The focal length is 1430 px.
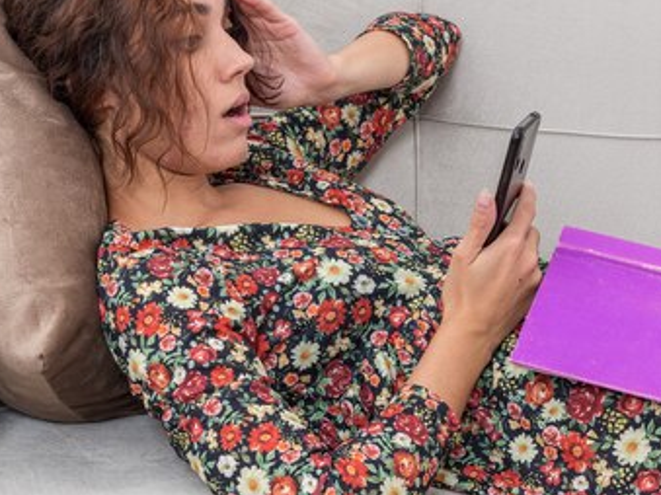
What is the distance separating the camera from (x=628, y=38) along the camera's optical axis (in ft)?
5.79

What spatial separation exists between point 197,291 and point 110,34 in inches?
10.3

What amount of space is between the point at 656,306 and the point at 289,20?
0.54m

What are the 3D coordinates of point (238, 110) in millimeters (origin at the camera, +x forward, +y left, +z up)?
(1440, 91, 137)

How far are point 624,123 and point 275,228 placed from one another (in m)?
0.54

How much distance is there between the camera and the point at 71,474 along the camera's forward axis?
132 cm

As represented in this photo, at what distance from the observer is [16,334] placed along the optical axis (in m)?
1.31

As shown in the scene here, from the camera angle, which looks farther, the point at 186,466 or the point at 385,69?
the point at 385,69

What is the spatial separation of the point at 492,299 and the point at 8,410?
1.67 ft

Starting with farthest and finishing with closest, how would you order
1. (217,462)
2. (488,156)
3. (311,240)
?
(488,156) > (311,240) > (217,462)

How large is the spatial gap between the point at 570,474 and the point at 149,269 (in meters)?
0.45

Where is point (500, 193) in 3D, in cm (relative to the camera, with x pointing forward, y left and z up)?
(134, -16, 5)

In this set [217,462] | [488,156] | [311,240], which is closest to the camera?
[217,462]

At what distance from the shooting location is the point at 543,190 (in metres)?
1.76

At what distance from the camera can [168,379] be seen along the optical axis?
1.26m

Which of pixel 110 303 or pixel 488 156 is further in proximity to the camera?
pixel 488 156

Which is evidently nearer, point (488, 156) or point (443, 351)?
point (443, 351)

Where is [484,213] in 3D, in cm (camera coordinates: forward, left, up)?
(132, -14, 3)

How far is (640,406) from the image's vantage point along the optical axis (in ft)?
4.50

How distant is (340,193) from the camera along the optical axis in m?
1.59

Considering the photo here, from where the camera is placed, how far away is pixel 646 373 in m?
1.34

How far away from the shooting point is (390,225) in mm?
1584

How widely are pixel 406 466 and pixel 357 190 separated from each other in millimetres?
462
